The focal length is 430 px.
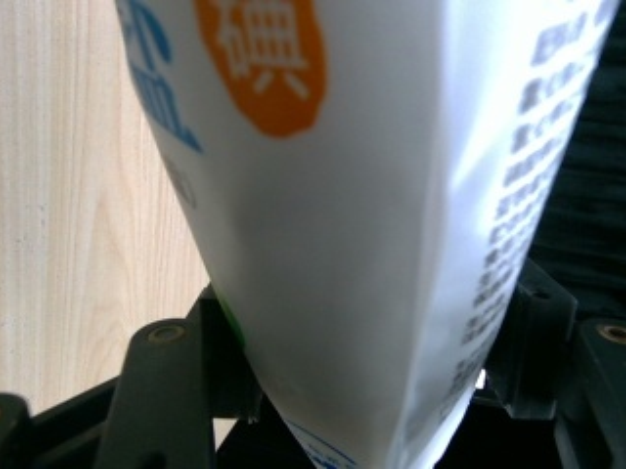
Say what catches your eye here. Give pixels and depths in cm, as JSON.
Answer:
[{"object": "pouch", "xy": [357, 225], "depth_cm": 5.1}]

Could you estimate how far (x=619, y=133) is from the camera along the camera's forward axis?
139.3 centimetres

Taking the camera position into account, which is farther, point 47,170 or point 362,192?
point 47,170

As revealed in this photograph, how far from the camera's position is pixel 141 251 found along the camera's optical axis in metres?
0.257

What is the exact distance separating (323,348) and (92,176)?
18.4 centimetres

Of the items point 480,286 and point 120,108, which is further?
point 120,108

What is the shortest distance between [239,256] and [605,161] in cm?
171.6

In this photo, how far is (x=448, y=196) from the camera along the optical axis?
4.8 centimetres

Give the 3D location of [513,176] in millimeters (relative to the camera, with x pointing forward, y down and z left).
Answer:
(50, -7, -24)

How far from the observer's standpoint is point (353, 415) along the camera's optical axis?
0.072m

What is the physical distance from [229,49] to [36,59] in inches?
6.51

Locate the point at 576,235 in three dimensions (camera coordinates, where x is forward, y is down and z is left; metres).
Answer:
(1.489, 0.004, -0.949)

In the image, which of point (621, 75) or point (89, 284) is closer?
point (89, 284)

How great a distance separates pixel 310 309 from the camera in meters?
0.061

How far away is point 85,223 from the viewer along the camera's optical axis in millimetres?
208

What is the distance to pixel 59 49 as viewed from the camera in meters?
0.176

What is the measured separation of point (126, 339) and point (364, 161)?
25.2cm

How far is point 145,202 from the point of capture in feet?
0.828
